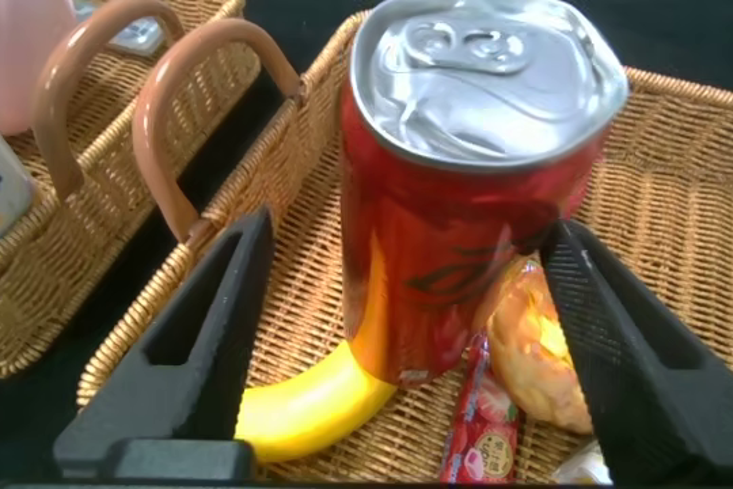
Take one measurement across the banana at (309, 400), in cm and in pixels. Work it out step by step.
Real span: about 3.4 cm
Opposite edges: (297, 375), (330, 443)
Apparent span = sqrt((330 - 297)^2 + (443 - 375)^2) = 76 px
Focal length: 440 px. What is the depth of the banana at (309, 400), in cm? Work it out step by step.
Depth = focal length * real span / apparent span = 440 * 3.4 / 76 = 19.7 cm
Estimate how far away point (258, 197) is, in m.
0.25
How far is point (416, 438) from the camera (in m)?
0.22
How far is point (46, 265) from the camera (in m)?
0.23
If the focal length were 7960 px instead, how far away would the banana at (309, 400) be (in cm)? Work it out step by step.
Depth = focal length * real span / apparent span = 7960 * 3.4 / 76 = 356.1 cm
